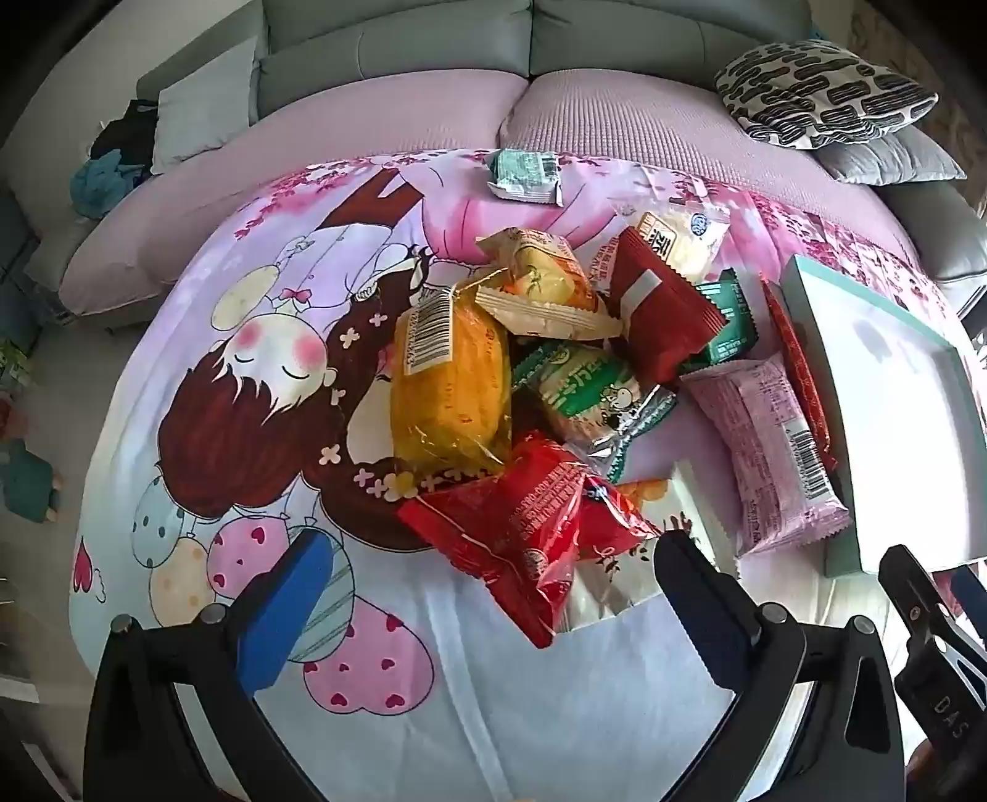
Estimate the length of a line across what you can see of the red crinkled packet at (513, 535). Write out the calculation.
Actual size ≈ 5.0 cm
Edges: (475, 577), (582, 463)
Size in pixels = √((582 − 475)² + (577 − 463)²) = 156 px
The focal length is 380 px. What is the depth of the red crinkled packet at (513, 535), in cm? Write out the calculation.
Depth = focal length × actual size ÷ size in pixels = 380 × 5.0 ÷ 156 = 12.2 cm
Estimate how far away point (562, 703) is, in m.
0.133
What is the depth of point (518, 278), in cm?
16.6
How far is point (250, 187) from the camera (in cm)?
41.6
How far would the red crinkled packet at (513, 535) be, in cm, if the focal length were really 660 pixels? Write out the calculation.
Depth = focal length × actual size ÷ size in pixels = 660 × 5.0 ÷ 156 = 21.2 cm
